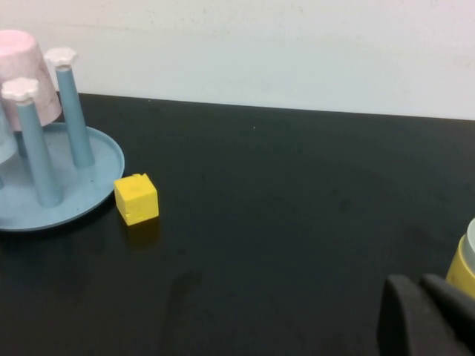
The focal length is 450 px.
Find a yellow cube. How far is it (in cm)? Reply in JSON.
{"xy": [136, 193], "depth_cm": 43.9}
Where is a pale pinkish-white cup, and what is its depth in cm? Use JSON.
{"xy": [22, 59], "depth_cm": 40.2}
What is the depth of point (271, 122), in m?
0.604
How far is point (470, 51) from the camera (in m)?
0.607
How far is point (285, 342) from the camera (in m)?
0.364
